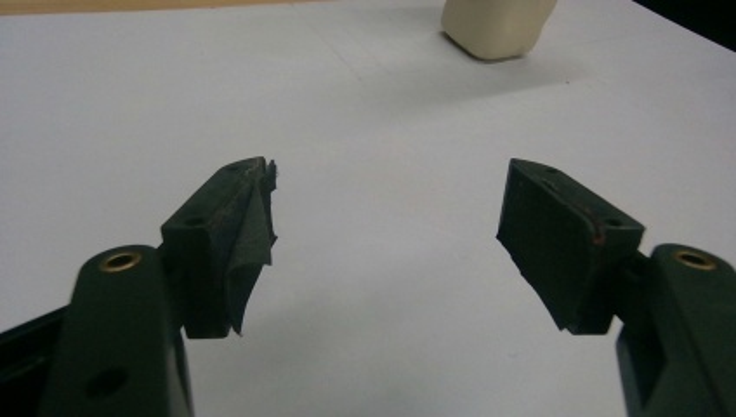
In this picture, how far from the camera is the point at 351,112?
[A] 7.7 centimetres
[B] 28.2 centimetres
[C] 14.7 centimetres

[B]

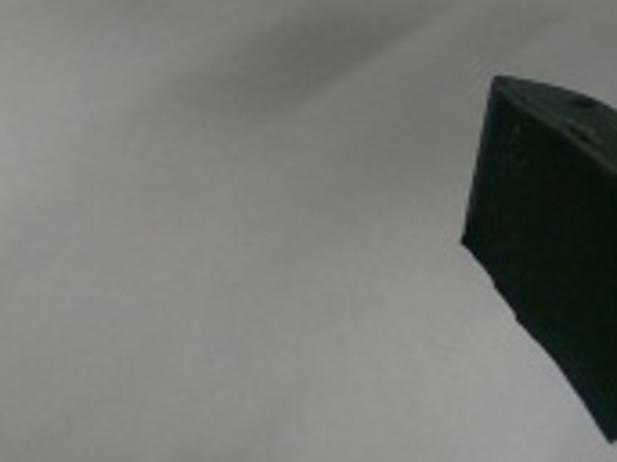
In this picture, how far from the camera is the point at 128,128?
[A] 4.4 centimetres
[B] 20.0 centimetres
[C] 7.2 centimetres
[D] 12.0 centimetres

[B]

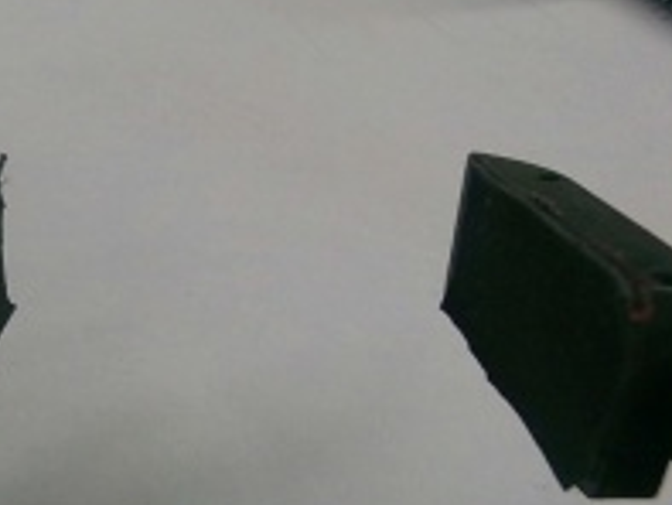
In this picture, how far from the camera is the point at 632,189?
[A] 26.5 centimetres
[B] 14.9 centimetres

[A]

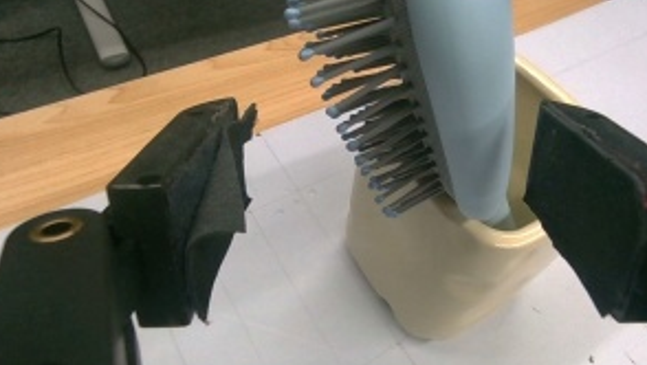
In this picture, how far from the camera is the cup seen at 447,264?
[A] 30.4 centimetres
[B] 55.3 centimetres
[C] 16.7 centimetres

[C]

